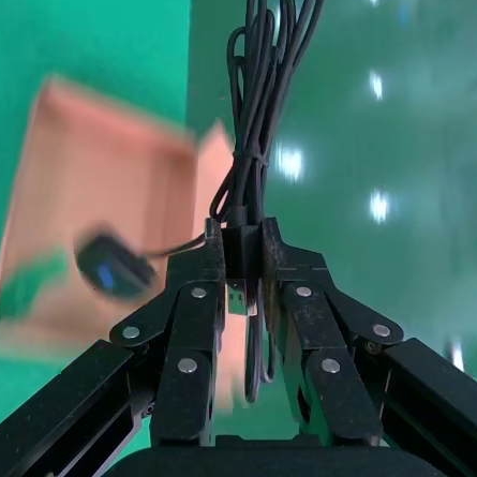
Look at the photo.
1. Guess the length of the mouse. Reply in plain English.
The physical length of the mouse comes to roughly 0.079m.
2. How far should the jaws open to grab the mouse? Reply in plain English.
The true width of the mouse is 0.052m.
